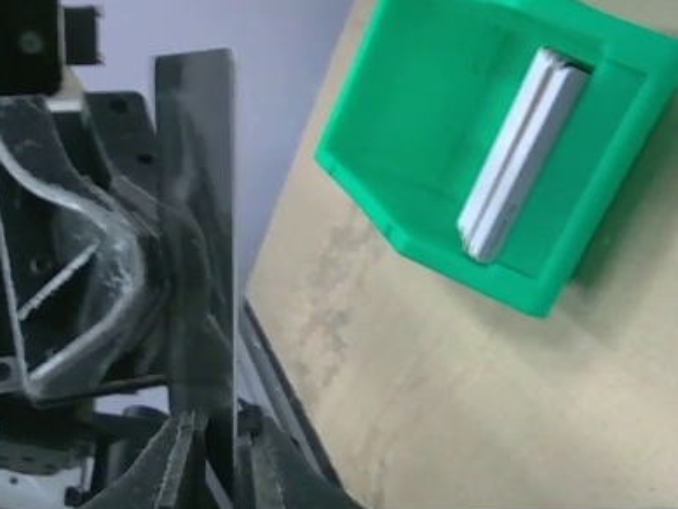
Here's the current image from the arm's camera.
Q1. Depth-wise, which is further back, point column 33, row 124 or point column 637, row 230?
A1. point column 637, row 230

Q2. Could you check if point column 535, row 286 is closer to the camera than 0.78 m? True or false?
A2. true

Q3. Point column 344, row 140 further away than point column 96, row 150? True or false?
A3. true

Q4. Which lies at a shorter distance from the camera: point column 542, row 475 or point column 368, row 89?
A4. point column 542, row 475

